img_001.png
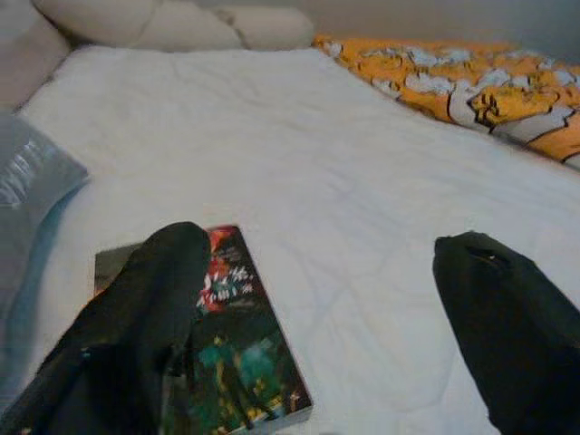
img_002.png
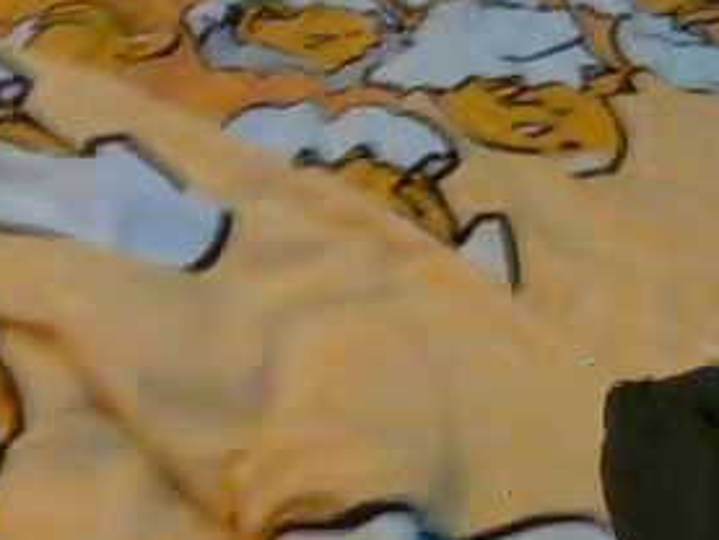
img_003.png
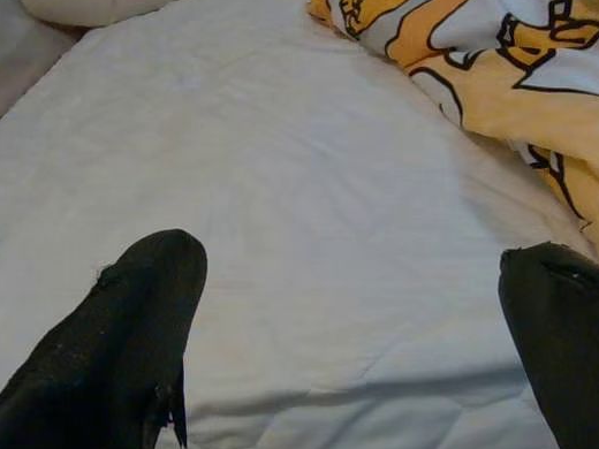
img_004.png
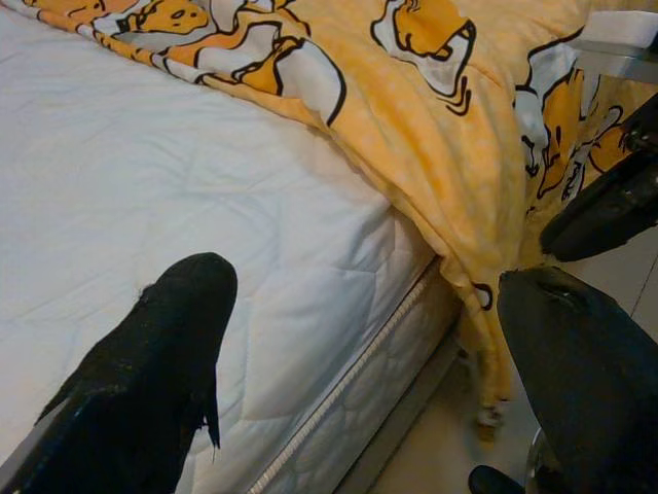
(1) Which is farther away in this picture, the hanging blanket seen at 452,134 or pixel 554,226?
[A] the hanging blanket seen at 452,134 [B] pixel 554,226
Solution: A
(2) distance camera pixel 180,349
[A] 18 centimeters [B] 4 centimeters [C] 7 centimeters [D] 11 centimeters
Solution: C
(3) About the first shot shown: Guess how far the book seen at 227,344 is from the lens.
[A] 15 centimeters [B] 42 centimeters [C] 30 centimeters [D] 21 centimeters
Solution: C
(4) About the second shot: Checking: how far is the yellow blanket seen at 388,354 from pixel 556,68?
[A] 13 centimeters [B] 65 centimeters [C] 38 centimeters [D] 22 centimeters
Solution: C
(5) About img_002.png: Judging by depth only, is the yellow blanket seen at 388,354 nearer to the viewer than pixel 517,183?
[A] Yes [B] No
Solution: A
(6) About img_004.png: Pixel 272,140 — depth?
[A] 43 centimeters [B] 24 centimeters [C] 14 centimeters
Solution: A
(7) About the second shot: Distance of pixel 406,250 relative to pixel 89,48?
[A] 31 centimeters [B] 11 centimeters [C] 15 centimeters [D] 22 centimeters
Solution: A
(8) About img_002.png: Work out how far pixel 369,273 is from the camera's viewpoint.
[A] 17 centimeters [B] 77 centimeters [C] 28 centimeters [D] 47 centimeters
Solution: D
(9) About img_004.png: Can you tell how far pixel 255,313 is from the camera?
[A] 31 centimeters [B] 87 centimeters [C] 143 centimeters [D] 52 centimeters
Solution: A
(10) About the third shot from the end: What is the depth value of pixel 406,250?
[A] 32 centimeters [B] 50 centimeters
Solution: B
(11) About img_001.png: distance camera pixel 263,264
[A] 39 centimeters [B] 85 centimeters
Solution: A
